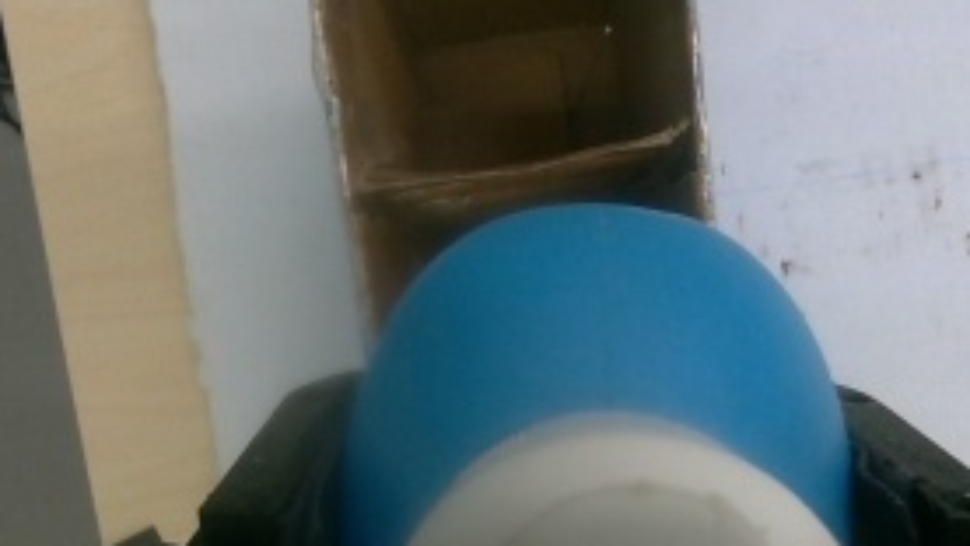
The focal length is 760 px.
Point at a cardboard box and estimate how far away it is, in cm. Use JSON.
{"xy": [509, 61], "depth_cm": 37.1}
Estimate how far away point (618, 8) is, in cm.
33.0
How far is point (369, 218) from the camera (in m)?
0.233
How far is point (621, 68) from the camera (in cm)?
35.6
